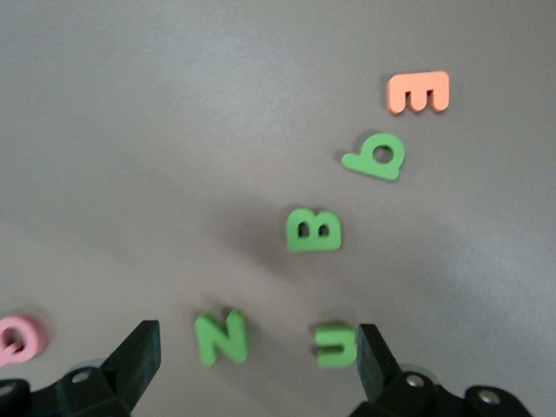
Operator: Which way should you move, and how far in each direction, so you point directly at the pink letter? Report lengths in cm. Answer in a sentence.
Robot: Jog 17.1 cm to the left and 3.1 cm down.
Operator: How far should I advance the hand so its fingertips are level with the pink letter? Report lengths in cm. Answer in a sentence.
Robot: I'd say 6.3 cm.
